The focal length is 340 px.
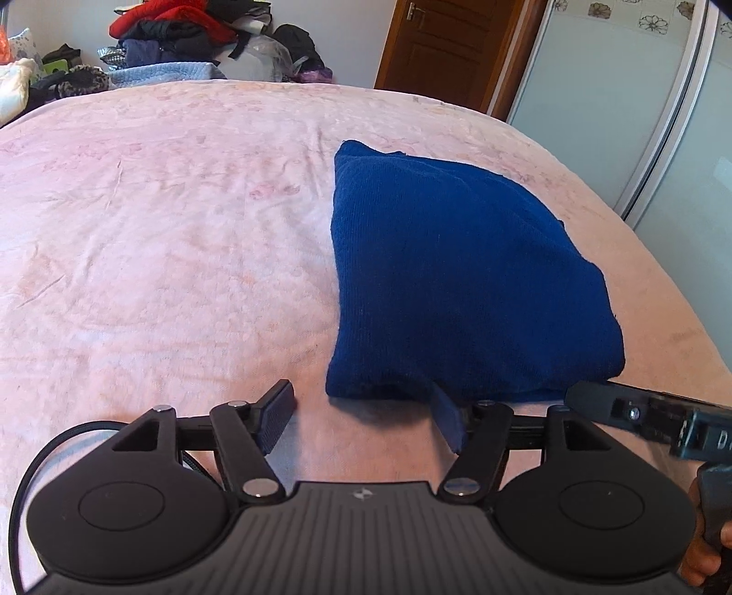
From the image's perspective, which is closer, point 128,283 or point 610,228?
point 128,283

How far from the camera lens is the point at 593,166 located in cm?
84.2

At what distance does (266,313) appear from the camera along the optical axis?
183 mm

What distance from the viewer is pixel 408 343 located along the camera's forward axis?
14.7 centimetres

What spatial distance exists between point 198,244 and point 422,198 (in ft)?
0.496

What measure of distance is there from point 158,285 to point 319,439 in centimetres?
12.9

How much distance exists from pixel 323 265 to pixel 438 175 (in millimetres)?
114

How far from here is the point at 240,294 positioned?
0.617ft

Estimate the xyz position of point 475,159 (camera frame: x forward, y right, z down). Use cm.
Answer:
(45.7, 17.2, -21.1)

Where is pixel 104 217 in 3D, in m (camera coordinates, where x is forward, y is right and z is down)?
(0.210, -0.204, -0.067)

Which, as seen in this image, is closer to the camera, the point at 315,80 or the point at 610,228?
the point at 610,228

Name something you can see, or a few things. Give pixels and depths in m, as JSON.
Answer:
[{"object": "deep blue knitted garment", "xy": [457, 284], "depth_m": 0.175}, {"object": "brown wooden door", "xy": [438, 50], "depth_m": 1.901}]

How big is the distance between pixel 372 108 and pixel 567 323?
0.529 m

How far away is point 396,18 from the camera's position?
1713mm

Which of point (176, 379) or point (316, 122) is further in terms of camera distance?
point (316, 122)

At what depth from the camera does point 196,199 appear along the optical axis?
0.246 m

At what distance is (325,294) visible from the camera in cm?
20.1

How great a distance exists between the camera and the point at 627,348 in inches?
9.37
